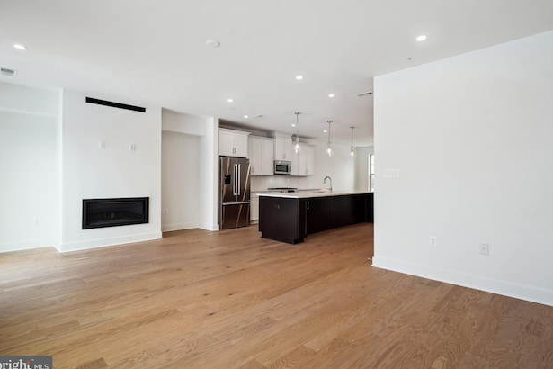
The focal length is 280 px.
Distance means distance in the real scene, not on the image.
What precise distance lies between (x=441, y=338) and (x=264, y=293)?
1.58 meters

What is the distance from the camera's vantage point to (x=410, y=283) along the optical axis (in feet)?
10.4

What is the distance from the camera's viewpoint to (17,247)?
4.71 metres

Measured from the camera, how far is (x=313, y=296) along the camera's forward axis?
2789mm

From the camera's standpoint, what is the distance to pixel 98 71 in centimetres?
376

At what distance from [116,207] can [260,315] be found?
4.00 m

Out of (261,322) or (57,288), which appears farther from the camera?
(57,288)

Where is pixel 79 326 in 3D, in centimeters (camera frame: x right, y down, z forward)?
(-158, 114, 223)

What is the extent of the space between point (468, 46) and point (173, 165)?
5.85 m

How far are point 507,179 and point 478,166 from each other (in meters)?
0.28

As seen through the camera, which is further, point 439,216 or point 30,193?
point 30,193

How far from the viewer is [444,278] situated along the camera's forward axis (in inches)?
127

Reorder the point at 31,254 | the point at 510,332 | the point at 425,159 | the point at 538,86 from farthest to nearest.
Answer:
the point at 31,254, the point at 425,159, the point at 538,86, the point at 510,332

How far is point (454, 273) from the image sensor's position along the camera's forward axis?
3162 mm

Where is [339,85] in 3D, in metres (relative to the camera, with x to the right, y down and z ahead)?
(0.98, -1.52, 4.25)

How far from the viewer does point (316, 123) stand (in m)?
7.04

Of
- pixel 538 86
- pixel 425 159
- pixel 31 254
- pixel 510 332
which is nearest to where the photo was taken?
pixel 510 332

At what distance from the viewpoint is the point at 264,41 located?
9.63 feet

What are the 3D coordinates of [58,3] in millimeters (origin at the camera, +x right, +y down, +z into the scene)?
(-1822, -1518, 2316)

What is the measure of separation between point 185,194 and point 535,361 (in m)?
6.41

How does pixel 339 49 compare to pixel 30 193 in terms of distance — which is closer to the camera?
pixel 339 49

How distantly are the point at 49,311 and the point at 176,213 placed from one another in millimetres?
4202

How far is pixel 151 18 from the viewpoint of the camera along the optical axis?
251 cm
